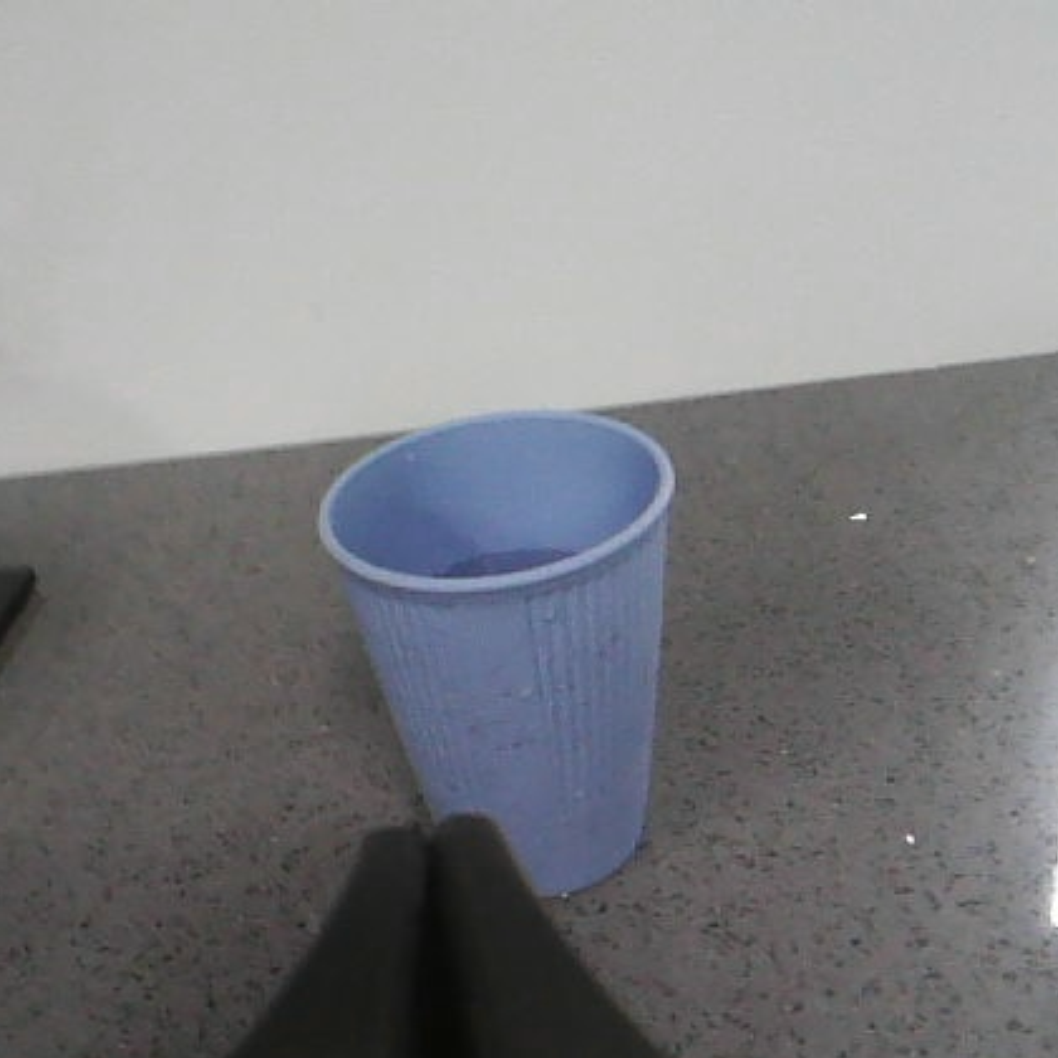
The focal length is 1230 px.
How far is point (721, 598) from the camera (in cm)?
41.8
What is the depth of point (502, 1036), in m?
0.078
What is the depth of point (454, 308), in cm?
53.5
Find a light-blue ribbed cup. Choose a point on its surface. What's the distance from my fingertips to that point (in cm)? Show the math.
Where the fingertips would meet: at (447, 913), depth ≈ 11.7 cm
Light-blue ribbed cup: at (494, 542), depth ≈ 32.9 cm
Ahead = object depth − fingertip depth = 32.9 − 11.7 = 21.2 cm
Right of the fingertips ≈ 1.4 cm
Down from the fingertips ≈ -4.1 cm
Straight-line distance = √(ahead² + right² + down²) = √(21.2² + 1.4² + (-4.1)²) = 21.6 cm
